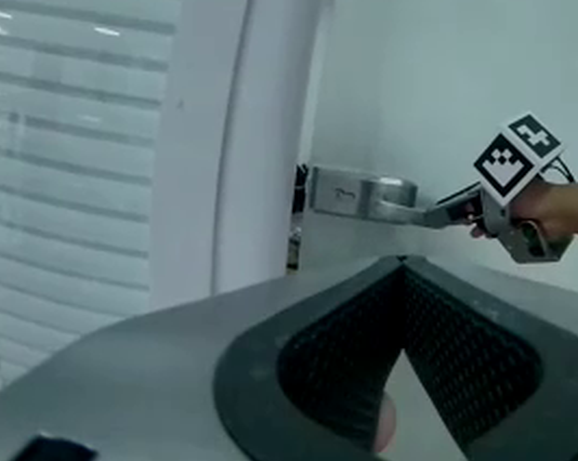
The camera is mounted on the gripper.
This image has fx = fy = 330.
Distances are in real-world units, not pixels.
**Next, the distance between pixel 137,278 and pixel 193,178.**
75 mm

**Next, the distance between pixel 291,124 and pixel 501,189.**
269 mm

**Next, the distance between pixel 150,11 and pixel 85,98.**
60 mm

